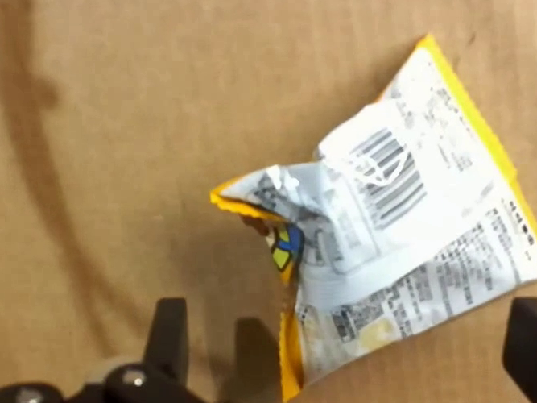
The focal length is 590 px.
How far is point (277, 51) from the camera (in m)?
0.188
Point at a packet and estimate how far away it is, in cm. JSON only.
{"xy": [395, 222], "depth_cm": 17.2}
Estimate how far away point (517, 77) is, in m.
0.194
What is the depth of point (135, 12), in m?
0.182
